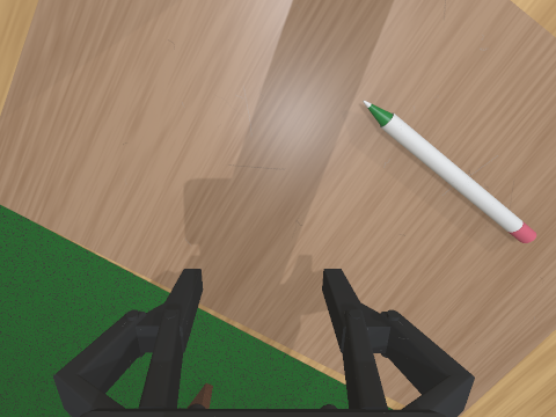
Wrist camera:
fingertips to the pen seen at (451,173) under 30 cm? yes
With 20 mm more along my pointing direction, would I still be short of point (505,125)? yes
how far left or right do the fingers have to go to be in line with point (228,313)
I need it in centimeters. left by 2.4
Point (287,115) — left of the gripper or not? no
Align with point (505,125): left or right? right
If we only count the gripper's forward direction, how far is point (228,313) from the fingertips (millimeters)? 44
